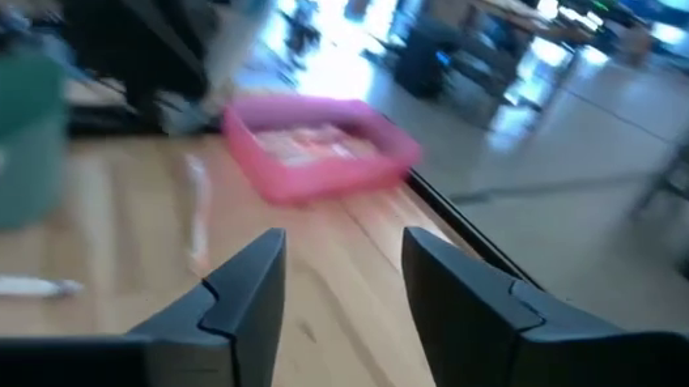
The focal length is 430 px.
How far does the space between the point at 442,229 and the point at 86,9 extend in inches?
19.89

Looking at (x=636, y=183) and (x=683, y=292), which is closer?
(x=683, y=292)

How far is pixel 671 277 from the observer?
2.304 m

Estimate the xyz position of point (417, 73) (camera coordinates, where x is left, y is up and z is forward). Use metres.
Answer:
(-0.596, 0.989, 3.523)

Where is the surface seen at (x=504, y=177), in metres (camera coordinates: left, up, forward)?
(-1.001, 0.107, 2.765)

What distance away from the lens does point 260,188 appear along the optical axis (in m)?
0.550

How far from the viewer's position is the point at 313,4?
11.956 ft

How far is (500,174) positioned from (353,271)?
2510 millimetres

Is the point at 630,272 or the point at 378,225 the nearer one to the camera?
the point at 378,225

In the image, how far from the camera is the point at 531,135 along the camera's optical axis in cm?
351.1

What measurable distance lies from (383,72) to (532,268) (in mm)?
2441

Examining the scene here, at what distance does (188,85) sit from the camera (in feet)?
0.639

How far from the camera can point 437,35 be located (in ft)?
11.215

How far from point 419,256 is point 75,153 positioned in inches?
22.02

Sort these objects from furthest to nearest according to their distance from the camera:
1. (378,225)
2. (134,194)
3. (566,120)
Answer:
(566,120)
(378,225)
(134,194)

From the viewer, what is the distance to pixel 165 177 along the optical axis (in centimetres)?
52.8

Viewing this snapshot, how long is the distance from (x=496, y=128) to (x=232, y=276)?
3618 mm

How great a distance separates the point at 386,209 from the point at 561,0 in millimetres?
3731

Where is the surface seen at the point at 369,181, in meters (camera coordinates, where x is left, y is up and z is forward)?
(-0.034, 0.018, 0.616)

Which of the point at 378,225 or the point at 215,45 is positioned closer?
the point at 215,45

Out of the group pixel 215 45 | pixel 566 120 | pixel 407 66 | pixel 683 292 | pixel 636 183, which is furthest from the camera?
pixel 566 120

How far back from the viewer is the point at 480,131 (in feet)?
10.843

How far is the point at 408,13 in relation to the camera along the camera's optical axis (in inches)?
157.72
